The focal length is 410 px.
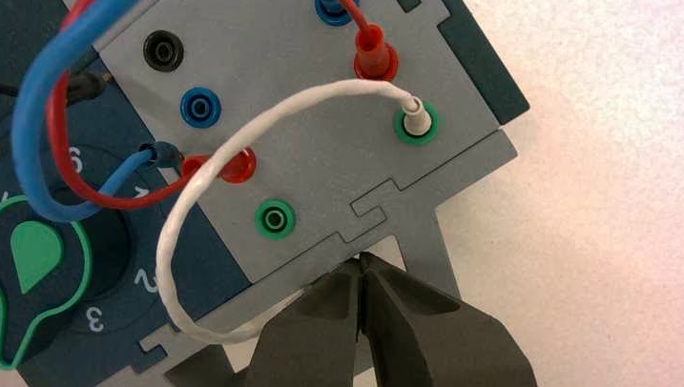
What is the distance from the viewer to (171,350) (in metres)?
0.16

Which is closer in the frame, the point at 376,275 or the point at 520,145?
the point at 376,275

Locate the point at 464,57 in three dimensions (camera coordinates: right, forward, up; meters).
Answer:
(0.038, 0.127, 0.042)

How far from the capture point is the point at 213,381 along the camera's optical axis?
172 millimetres

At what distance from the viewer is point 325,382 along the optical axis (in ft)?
0.23

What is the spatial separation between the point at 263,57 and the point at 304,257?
70 mm

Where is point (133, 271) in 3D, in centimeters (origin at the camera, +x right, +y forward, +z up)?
(-8.0, 15.3, -3.0)

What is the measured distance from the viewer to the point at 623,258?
0.20 meters

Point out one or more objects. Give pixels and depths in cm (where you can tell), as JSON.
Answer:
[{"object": "grey end handle", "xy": [445, 254]}, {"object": "green knob", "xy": [31, 263], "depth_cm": 13.5}, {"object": "white wire", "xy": [164, 254]}]

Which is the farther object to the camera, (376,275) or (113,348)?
(113,348)

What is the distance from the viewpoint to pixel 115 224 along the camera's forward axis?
14.8 cm

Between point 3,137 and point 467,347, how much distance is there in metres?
0.18

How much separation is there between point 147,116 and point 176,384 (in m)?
0.10

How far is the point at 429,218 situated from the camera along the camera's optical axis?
0.14 m

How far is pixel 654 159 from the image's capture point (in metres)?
0.20

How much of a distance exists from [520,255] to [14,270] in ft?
0.72

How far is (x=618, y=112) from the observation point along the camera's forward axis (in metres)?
0.20

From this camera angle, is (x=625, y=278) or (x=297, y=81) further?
(x=625, y=278)
